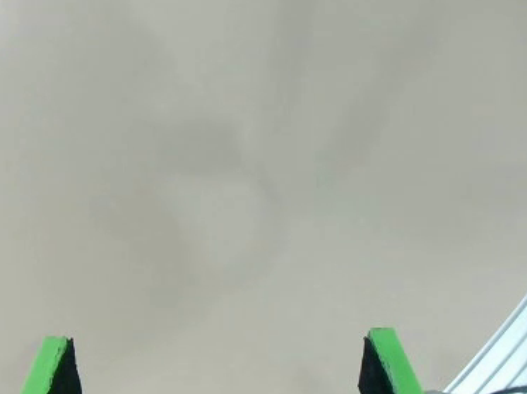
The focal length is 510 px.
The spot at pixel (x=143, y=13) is zero inches above the table.
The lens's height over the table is twelve inches.
